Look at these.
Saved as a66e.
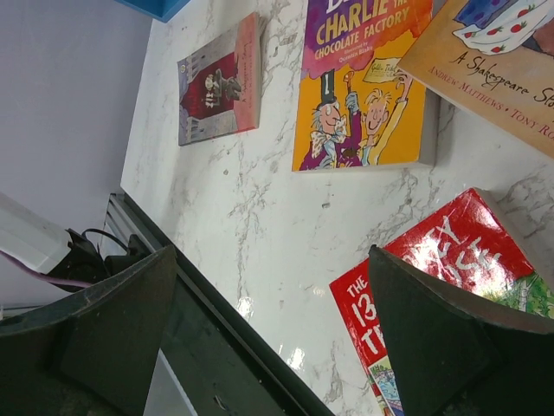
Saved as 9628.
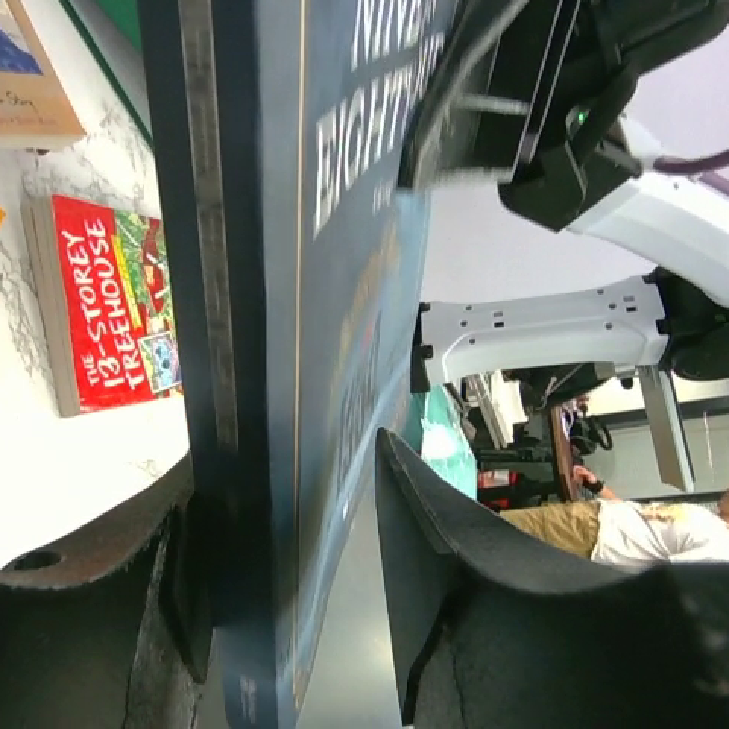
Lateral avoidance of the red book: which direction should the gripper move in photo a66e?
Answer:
Left.
